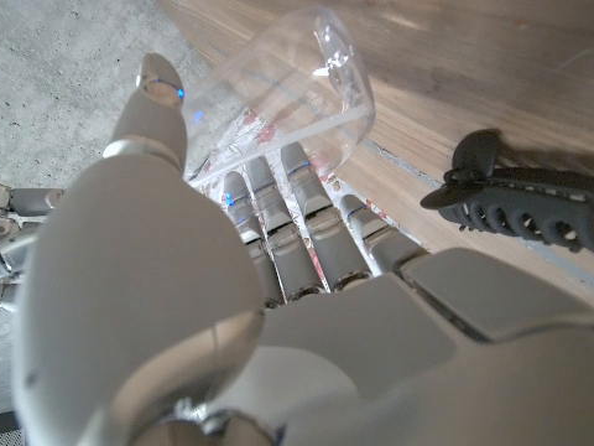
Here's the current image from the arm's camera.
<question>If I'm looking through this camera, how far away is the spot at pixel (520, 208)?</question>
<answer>0.151 m</answer>
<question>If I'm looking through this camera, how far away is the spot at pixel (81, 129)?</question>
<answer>0.626 m</answer>
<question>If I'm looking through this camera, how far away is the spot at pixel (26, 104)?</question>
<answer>0.532 m</answer>
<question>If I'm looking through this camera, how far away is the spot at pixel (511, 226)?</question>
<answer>0.160 m</answer>
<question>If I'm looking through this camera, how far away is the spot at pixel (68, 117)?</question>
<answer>0.596 m</answer>
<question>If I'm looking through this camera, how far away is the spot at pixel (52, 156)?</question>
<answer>0.617 m</answer>
